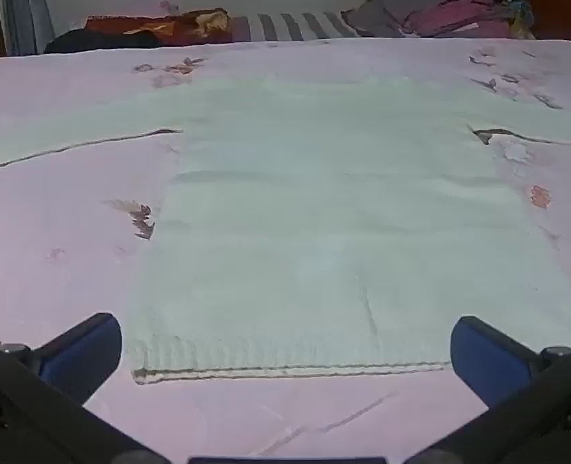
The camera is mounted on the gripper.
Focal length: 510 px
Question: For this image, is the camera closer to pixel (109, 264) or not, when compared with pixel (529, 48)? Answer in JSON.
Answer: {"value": true}

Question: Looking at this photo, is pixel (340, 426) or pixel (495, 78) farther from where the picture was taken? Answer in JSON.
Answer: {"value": "pixel (495, 78)"}

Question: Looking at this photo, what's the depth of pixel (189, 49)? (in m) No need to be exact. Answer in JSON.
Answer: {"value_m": 0.87}

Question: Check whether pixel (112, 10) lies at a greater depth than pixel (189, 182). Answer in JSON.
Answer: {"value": true}

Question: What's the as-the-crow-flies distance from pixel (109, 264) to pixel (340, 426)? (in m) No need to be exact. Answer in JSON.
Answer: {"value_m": 0.25}

